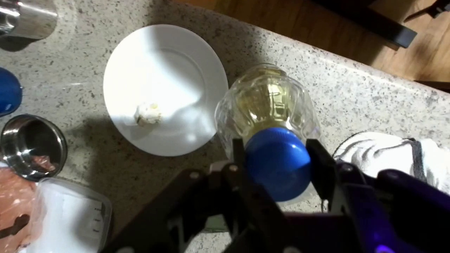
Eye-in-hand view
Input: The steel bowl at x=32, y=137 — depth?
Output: Somewhere near 508 mm.
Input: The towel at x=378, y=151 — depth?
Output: Somewhere near 387 mm.
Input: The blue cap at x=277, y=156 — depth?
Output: Somewhere near 150 mm.
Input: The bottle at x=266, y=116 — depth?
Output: Somewhere near 196 mm.
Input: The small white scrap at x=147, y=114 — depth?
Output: Somewhere near 436 mm.
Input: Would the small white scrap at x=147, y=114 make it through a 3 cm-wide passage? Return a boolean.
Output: False
